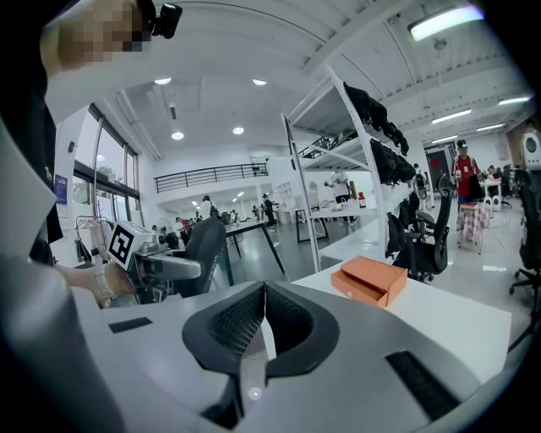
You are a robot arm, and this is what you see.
**How much distance lies between the case located at (203,249) and the point at (178,256), point to point? Use a full sentence.**
The distance separating the case located at (203,249) and the point at (178,256) is roughly 9.2 cm.

**How much distance lies between the point at (215,260) and the point at (258,250), point to point? Use a full sentence.**
The distance separating the point at (215,260) and the point at (258,250) is roughly 265.7 cm.

**How much distance lies between the point at (333,137) and the point at (166,259), point to point? Use a full sentence.**
The distance separating the point at (333,137) and the point at (166,259) is roughly 183.0 cm.

